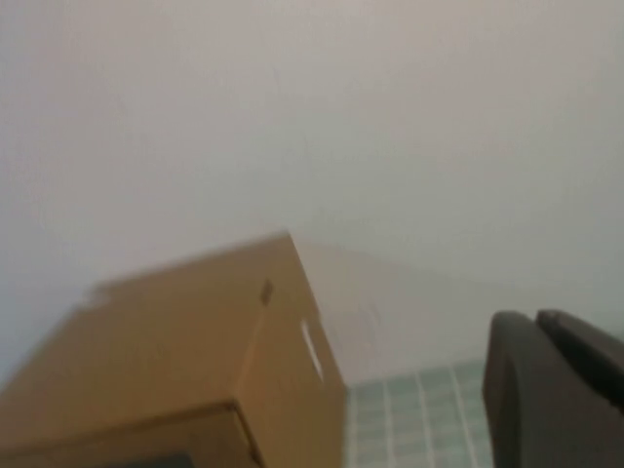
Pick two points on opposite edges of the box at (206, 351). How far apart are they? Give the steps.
Actual span ≈ 35.4 cm
Opposite edges: (37, 351), (330, 351)
Span in pixels = 330 - 37 = 293 px
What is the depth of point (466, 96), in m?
0.661
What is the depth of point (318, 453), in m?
0.603
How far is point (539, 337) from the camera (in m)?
0.100
